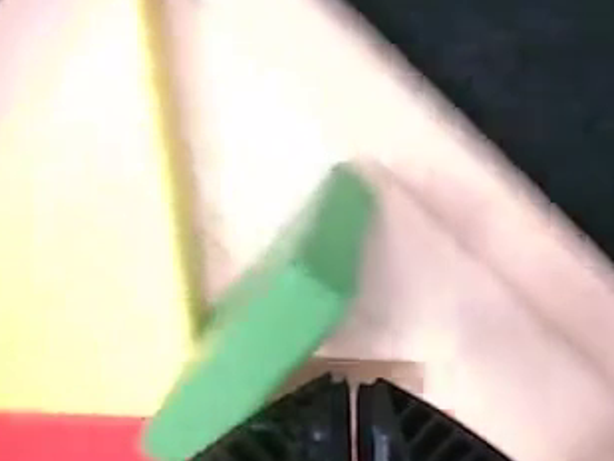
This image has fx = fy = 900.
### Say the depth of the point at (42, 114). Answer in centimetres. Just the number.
13.5

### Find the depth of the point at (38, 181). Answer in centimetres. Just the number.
14.0

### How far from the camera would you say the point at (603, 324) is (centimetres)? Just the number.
13.5

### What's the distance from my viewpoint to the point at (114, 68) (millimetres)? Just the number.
131

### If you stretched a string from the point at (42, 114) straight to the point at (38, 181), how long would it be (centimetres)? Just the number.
1.1

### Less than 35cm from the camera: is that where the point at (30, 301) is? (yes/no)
Yes

